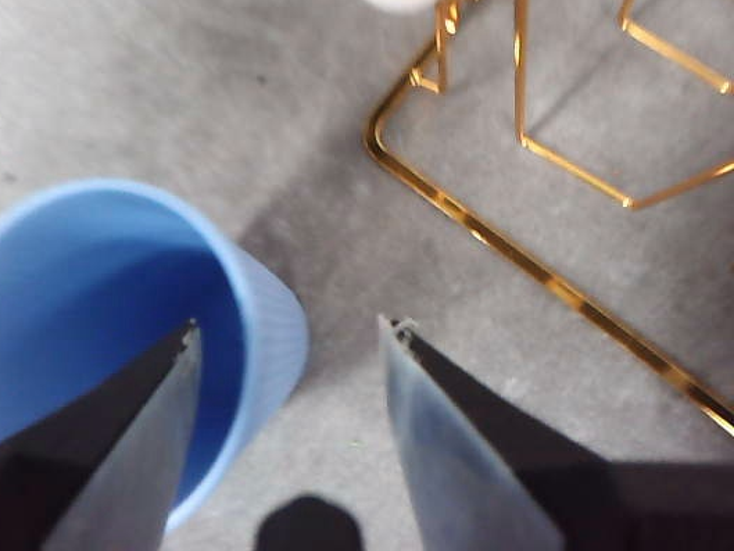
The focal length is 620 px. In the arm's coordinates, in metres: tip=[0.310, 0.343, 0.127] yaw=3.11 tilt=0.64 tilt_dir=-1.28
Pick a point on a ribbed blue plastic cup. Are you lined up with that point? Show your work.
Ribbed blue plastic cup: at (75, 281)
Going straight down, the gripper lands at: (361, 349)
Gap right in the picture ≈ -0.075 m
Gap up in the picture ≈ 0.017 m
Picture right, in the arm's axes = (cos(yaw), sin(yaw)) = (cos(3.11), sin(3.11)) = (-1.000, 0.032)
Picture up, in the arm's axes = (-sin(yaw), cos(yaw)) = (-0.032, -1.000)
Move = gap right · picture right + gap up · picture up = -0.075 · (-1.000, 0.032) + 0.017 · (-0.032, -1.000) = (0.074, -0.019) m
New position = tip + move = (0.310, 0.343) + (0.074, -0.019) = (0.384, 0.324) m
Distance to move = √(0.074² + (-0.019)²) = 0.076 m
Lined up (within 0.02 m)? 0.076 ≥ 0.02, so no
